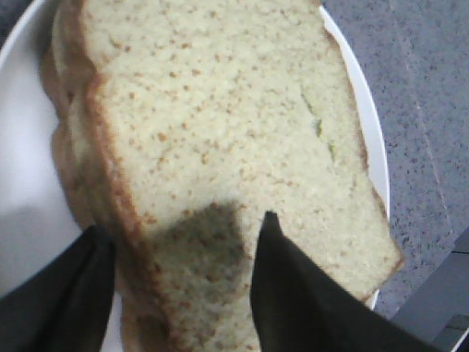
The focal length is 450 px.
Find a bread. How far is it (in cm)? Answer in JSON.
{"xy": [222, 107], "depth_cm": 13.7}
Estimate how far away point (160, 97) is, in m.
0.125
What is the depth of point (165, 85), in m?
0.127
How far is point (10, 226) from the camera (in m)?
0.131
